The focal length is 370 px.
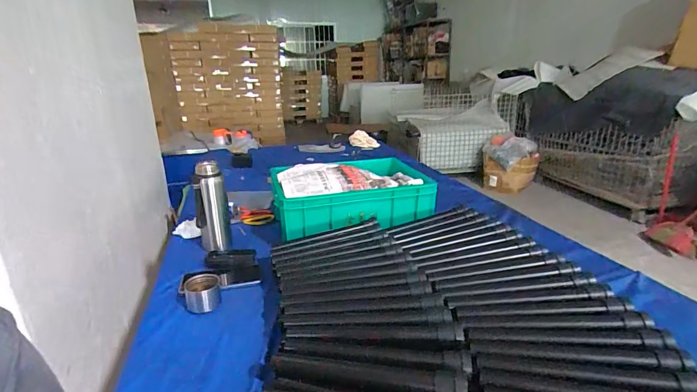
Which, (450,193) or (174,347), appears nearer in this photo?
(174,347)

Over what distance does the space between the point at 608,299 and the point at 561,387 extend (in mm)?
199

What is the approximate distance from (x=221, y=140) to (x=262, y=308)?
5.113 feet

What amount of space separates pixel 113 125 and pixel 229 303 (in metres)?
0.909

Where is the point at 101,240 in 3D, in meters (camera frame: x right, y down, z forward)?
(-0.774, 0.141, 1.163)

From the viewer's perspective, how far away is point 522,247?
2.380ft

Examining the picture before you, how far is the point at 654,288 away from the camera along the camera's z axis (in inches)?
28.35

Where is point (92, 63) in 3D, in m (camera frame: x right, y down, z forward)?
(-0.746, -0.388, 1.084)

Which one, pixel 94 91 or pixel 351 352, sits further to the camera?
pixel 94 91

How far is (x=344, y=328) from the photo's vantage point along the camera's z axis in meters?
0.538

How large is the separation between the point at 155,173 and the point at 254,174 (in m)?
0.414

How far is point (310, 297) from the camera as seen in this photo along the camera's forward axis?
62.9 cm

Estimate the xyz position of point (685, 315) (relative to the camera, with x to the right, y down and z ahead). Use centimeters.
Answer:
(59.1, 21.0, 65.1)

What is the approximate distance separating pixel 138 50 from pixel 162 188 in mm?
560

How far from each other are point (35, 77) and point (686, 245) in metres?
2.958

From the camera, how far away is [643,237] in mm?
2308

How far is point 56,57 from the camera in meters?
0.967

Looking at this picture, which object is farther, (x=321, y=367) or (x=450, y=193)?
(x=450, y=193)

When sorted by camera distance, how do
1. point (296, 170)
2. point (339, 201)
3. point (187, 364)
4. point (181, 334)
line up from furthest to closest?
point (296, 170) > point (339, 201) > point (181, 334) > point (187, 364)

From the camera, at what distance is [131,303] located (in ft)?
4.336

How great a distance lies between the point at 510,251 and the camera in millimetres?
723

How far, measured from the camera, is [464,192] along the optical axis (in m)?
1.215

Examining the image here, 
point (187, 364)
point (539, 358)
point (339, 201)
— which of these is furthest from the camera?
point (339, 201)
